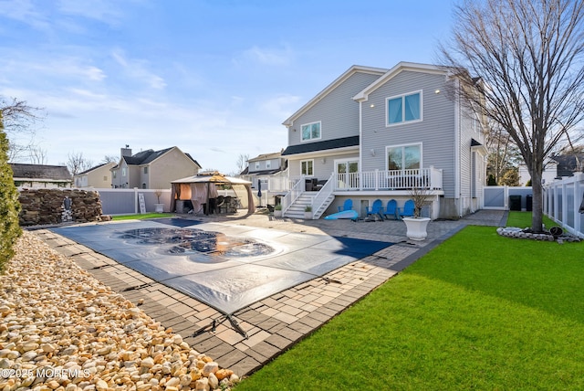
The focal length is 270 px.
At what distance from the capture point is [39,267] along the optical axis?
15.9 ft

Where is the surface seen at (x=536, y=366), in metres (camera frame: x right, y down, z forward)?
(1.93, 1.35, 2.15)

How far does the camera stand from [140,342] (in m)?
2.50

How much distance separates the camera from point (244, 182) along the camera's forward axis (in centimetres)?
1683

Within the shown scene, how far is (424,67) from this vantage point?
1284cm

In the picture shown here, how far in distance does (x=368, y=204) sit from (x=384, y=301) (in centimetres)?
1066

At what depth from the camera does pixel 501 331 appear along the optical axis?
268 centimetres

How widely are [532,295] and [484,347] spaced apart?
1830 millimetres

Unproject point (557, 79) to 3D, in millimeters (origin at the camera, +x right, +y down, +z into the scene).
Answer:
(7447, -3243, 7645)

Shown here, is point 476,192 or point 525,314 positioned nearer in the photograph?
point 525,314

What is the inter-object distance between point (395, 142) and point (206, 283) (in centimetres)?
1251

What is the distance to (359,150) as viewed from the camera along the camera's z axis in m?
15.2

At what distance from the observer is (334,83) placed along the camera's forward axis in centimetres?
1731

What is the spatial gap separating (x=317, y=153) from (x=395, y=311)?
14471mm

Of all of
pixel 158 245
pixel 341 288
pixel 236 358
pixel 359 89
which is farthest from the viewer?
pixel 359 89

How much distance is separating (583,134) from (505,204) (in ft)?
40.0

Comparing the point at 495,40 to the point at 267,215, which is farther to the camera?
the point at 267,215

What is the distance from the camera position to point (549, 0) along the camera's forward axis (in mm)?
7266

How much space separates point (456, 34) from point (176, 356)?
35.5 ft

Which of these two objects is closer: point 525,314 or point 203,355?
point 203,355

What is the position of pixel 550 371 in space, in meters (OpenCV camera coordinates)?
(1.99, 1.35, 2.10)

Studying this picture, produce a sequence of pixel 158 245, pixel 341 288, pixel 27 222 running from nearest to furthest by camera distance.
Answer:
1. pixel 341 288
2. pixel 158 245
3. pixel 27 222

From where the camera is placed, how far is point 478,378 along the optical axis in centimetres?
203
